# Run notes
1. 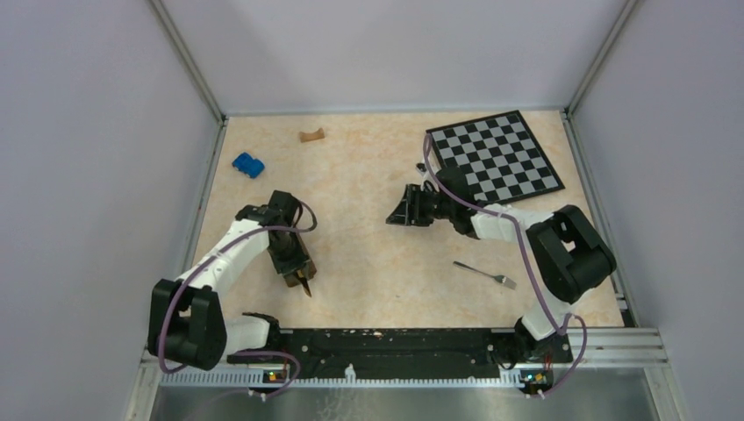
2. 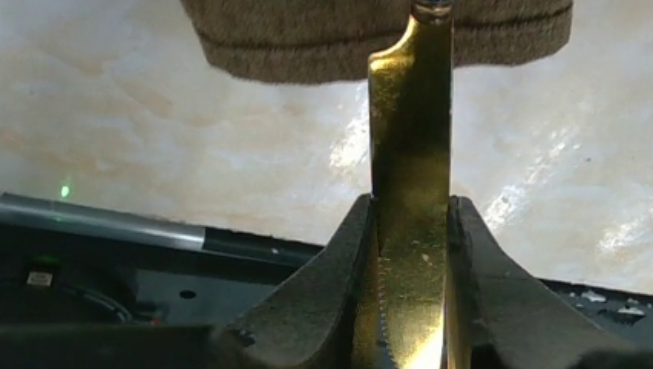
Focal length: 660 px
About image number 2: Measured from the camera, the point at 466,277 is 9.6 cm away.
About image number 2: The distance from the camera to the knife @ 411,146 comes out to 12.5 cm.
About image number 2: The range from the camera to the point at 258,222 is 24.8 cm.
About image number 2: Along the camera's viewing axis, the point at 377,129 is 12.6 cm out.
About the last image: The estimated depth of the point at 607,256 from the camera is 27.4 cm.
